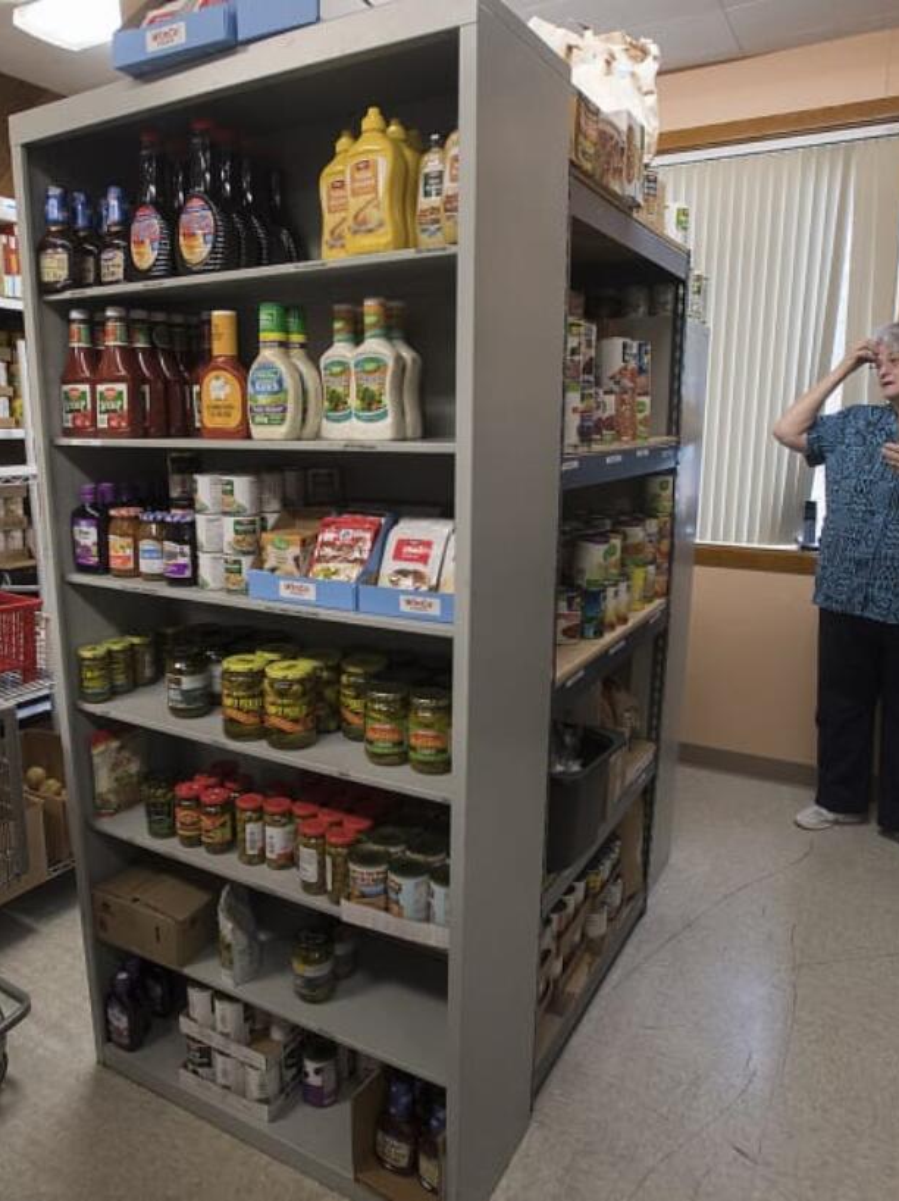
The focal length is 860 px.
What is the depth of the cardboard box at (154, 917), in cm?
201.6
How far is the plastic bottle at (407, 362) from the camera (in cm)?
153.8
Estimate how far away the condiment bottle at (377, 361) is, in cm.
151.1
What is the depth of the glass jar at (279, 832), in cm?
179.6
